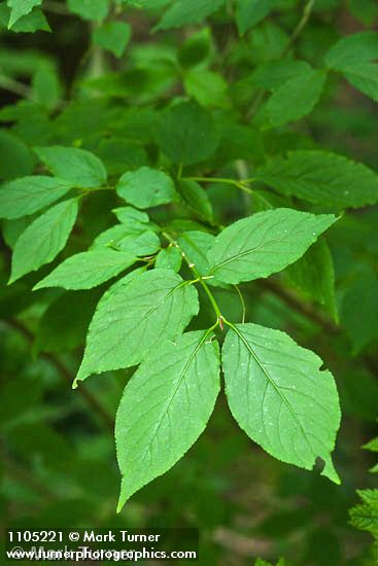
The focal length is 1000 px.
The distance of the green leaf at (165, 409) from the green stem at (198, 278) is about 7.2 centimetres.
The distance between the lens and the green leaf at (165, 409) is 41.4 centimetres.
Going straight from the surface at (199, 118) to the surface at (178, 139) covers 1.8 centimetres.
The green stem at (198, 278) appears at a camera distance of 45.9 centimetres.
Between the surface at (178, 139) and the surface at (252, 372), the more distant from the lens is the surface at (178, 139).
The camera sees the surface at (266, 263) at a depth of 44.6 centimetres.
